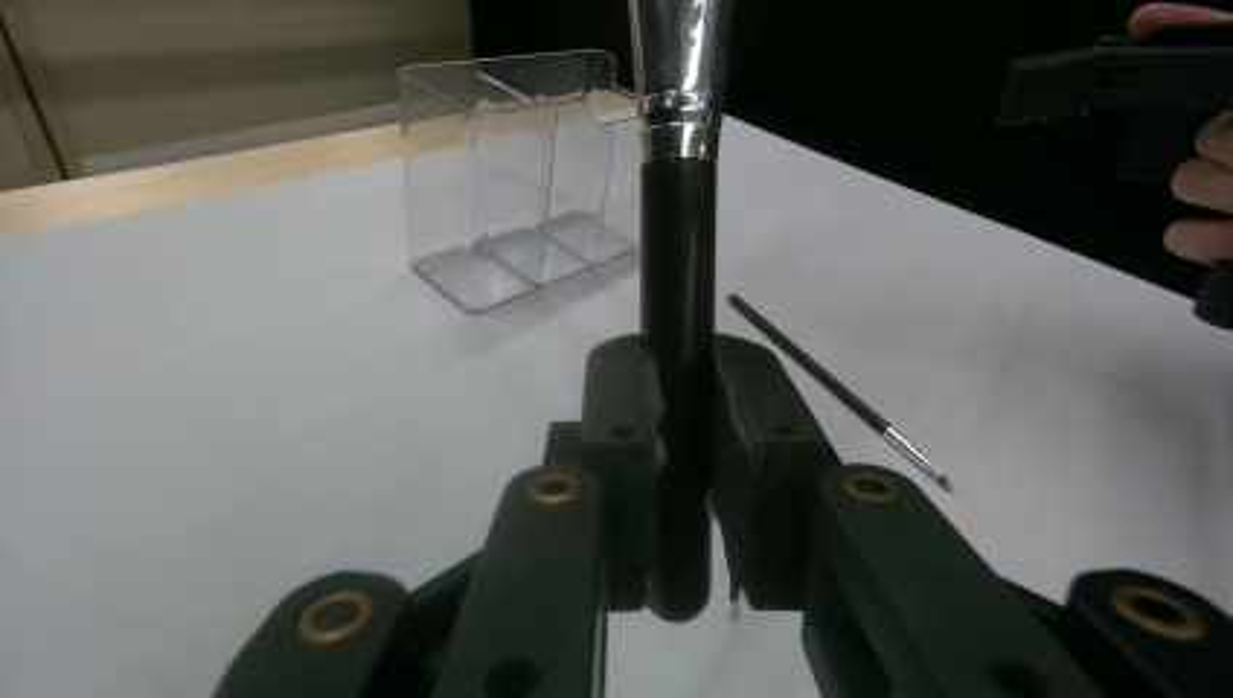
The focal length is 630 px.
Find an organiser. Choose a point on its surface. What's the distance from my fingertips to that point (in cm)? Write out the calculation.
Where the fingertips would meet: pixel (671, 391), depth ≈ 11.4 cm
Organiser: pixel (510, 187), depth ≈ 27.9 cm
Ahead = object depth - fingertip depth = 27.9 - 11.4 = 16.5 cm
Right of the fingertips ≈ -5.7 cm
Down from the fingertips ≈ -7.9 cm
Straight-line distance = √(ahead² + right² + down²) = √(16.5² + (-5.7)² + (-7.9)²) = 19.2 cm
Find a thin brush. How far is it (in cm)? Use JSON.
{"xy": [836, 385], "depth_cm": 30.6}
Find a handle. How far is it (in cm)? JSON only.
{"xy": [679, 333], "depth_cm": 8.4}
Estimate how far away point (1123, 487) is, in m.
0.285
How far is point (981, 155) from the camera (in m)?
0.808
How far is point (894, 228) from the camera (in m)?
0.469
